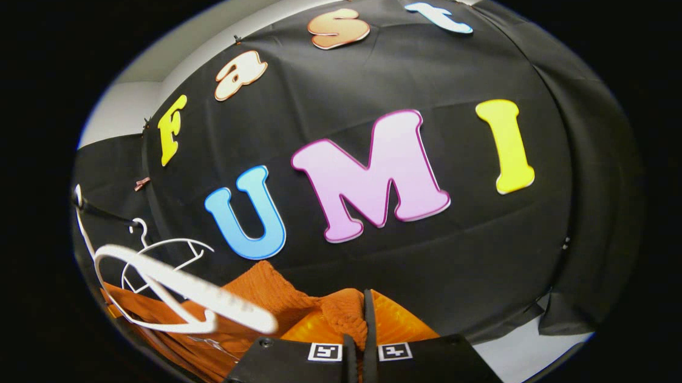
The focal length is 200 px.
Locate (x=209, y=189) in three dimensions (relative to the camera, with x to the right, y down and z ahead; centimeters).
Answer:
(-47.1, -1.8, 58.2)

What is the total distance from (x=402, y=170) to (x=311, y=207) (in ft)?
0.840

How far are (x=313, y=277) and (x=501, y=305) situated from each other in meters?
0.712

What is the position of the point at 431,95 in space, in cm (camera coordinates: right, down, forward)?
(21.8, -28.1, 39.7)

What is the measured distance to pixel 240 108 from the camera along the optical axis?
1.728 ft

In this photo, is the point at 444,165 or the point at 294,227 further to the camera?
the point at 294,227

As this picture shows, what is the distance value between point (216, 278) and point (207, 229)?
0.906 feet

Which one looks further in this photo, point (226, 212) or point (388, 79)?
point (226, 212)

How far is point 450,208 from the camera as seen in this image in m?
0.426

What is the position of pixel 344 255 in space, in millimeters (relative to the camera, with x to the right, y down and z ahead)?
(8, 198, 503)

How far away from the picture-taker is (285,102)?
494 mm

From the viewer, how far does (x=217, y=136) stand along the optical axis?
0.554 meters

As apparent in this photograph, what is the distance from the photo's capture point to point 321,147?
1.572ft

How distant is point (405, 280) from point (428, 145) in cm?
41.5

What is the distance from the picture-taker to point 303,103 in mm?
483

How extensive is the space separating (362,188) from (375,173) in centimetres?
5.1

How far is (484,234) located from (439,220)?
153mm

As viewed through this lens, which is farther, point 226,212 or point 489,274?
point 226,212

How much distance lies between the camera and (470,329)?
17.26 inches

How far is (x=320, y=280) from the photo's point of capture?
0.530m

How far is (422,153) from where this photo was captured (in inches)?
16.70
